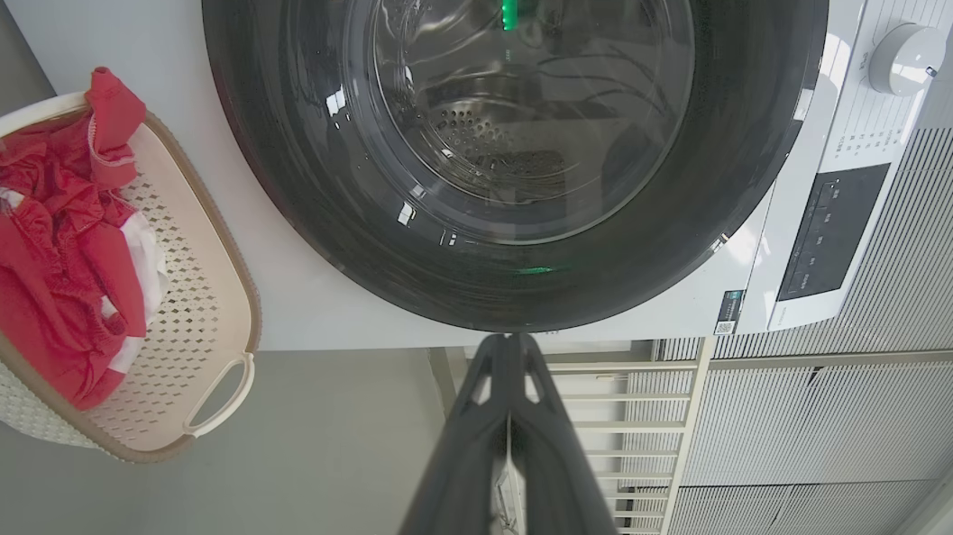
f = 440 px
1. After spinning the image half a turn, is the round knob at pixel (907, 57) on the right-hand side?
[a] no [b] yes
[a]
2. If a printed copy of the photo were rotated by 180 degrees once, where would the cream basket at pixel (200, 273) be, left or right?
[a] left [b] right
[b]
